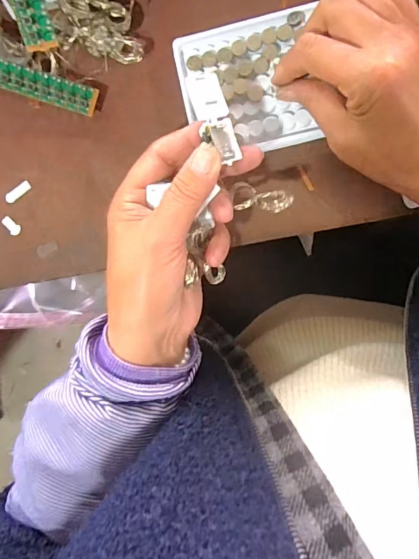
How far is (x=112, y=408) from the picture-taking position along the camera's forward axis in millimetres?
263

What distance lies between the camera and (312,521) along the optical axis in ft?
0.726

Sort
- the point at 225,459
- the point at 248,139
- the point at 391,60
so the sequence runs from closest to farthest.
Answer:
the point at 391,60 < the point at 225,459 < the point at 248,139

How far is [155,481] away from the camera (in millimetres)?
231

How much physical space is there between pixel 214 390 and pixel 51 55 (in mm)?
287

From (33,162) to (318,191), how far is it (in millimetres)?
232

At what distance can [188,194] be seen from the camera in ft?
0.749

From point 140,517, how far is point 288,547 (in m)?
0.072

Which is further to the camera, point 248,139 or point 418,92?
point 248,139

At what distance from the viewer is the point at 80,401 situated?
0.268 meters

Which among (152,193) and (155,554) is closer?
(155,554)

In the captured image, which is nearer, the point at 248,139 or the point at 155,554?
the point at 155,554

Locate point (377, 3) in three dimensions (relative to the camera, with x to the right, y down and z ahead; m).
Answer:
(0.099, -0.164, 0.215)

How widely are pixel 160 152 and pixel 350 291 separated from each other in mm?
366

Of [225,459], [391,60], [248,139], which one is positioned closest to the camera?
[391,60]

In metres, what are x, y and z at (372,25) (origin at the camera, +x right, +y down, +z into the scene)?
(0.094, -0.146, 0.210)

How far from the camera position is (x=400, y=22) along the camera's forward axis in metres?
0.211

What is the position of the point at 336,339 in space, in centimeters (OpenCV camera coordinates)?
(11.9, 5.3, 38.2)

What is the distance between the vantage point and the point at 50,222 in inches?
13.12

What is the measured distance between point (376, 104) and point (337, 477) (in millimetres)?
209

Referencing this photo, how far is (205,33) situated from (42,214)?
0.195 metres

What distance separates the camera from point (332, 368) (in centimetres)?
31.2

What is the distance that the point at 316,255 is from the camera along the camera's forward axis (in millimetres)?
536
